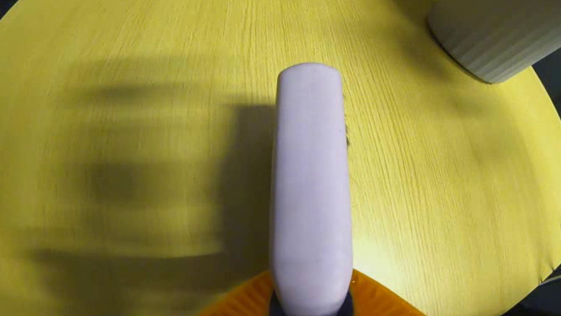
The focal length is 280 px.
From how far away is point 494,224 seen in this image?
20.1cm

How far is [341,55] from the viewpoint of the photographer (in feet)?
0.779

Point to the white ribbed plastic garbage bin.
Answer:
(512, 12)

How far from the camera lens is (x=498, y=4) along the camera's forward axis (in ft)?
0.560

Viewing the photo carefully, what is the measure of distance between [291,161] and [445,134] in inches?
7.48

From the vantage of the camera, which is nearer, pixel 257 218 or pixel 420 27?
pixel 257 218

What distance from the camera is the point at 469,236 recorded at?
192mm

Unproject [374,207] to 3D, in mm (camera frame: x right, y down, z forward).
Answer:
(68, 42, 189)

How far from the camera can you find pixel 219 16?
0.231 meters

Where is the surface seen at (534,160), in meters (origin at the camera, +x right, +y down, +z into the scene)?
(0.344, 0.009, 0.249)

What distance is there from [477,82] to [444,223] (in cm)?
22.7

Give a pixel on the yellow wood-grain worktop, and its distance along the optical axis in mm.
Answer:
[122, 92], 185 mm

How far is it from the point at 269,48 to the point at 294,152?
151mm

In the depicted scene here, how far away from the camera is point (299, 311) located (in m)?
0.092

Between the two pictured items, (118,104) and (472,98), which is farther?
(472,98)

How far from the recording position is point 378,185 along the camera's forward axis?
196mm

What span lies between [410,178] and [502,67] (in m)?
0.223

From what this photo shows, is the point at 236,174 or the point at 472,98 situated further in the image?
the point at 472,98

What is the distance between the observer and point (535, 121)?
28.2 cm

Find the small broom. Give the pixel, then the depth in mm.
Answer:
(311, 177), 115 mm
